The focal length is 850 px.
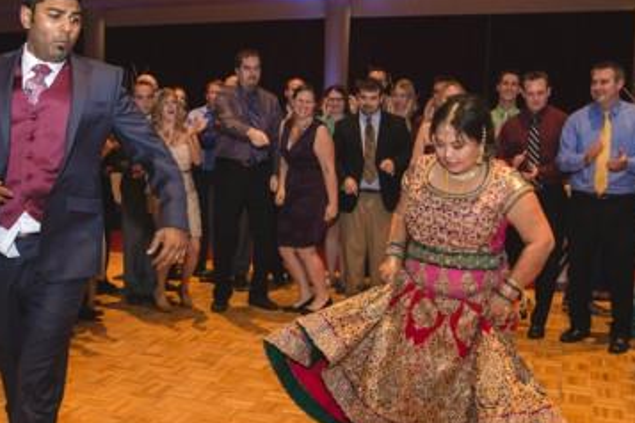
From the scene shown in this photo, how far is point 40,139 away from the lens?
2.27 meters

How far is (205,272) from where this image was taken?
6921 millimetres

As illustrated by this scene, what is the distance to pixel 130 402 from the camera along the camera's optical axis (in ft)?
12.5

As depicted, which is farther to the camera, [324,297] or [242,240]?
[242,240]

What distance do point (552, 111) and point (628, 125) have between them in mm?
510

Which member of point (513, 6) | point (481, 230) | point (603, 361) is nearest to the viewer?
point (481, 230)

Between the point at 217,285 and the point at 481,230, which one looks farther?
the point at 217,285

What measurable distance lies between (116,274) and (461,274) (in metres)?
4.40

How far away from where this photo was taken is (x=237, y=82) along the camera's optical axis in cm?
576

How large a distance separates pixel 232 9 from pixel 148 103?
8398mm

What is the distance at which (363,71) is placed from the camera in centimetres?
1301

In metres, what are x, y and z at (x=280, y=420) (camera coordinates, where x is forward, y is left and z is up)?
(3.70, 0.16, -0.92)

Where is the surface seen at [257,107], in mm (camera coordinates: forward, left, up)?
(5650, 404, 686)

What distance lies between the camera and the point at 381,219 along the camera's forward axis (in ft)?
19.7

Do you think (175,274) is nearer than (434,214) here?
No

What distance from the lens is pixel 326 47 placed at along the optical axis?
12.9 meters

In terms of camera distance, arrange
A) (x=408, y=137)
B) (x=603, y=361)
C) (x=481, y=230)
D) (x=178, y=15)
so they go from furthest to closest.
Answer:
(x=178, y=15) > (x=408, y=137) > (x=603, y=361) > (x=481, y=230)

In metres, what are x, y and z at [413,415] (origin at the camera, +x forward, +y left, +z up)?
(2.88, -0.32, -0.69)

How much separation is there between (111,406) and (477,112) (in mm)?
2101

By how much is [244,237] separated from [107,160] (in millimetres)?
1637

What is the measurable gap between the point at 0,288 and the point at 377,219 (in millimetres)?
3922

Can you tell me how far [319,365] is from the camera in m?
3.02

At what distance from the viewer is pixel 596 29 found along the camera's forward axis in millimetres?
11484
